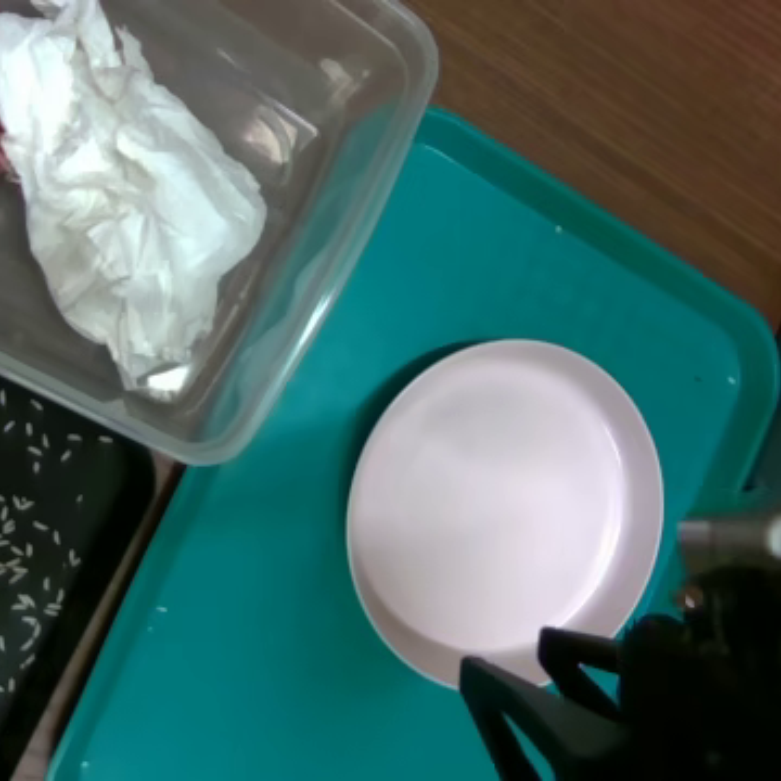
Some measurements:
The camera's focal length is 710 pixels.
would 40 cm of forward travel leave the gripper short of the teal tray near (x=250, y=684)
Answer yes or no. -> No.
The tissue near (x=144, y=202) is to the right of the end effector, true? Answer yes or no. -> No.
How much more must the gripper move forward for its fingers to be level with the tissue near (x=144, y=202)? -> Approximately 9.2 in.
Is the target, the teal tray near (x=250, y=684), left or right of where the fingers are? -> Left.
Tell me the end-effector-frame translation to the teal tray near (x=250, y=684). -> Left by 0.8 in / down by 8.6 in / forward by 7.3 in.
